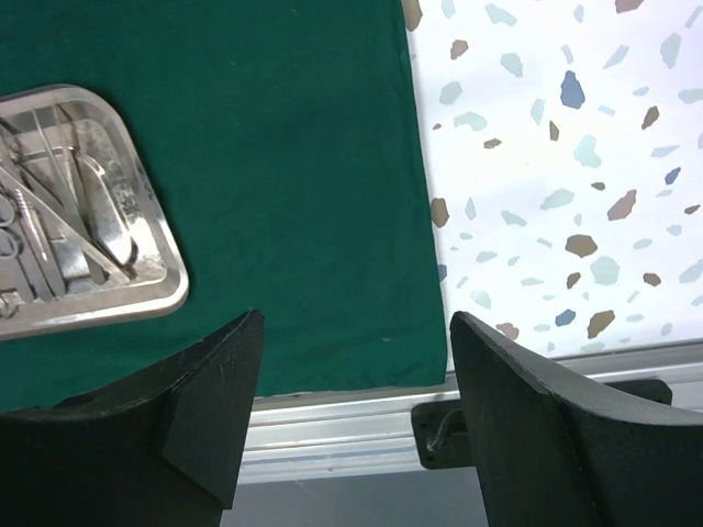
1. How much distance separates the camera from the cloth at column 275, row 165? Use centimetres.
27.6 cm.
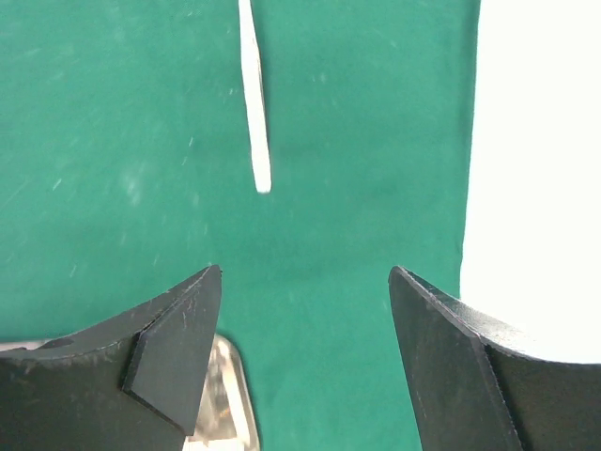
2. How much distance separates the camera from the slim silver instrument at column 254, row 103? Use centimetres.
22.6 cm.
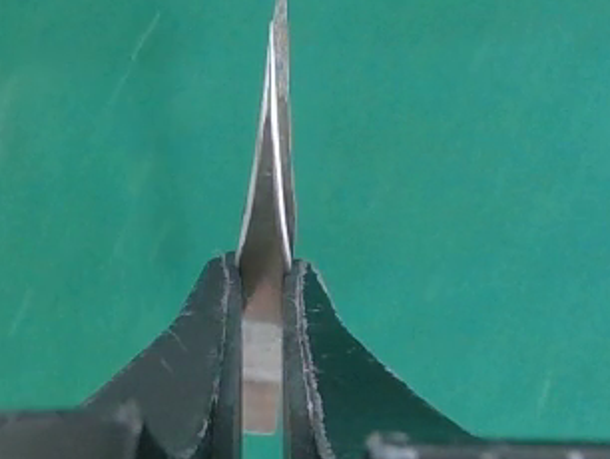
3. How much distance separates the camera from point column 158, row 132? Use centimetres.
20.2 cm.
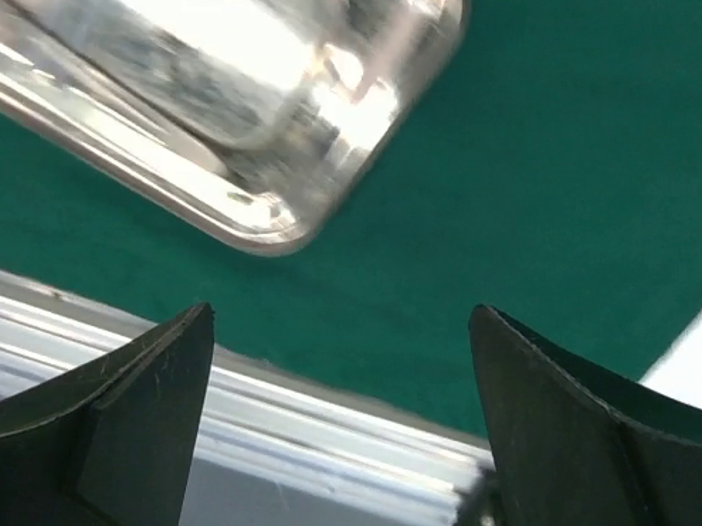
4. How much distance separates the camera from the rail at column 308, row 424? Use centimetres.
35.4 cm.
